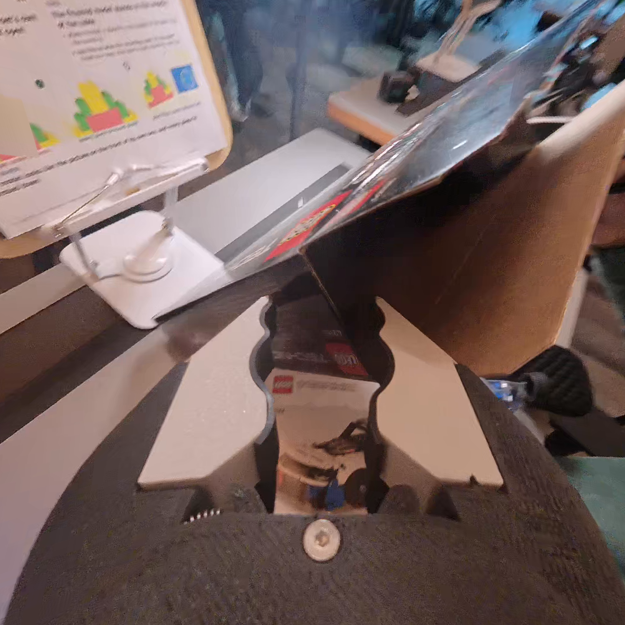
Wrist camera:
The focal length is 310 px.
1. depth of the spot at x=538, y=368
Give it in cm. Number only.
48.8
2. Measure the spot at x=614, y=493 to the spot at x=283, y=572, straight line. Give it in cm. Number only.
45.8
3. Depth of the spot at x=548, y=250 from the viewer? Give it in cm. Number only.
14.4
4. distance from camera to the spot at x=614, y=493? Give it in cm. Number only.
31.4
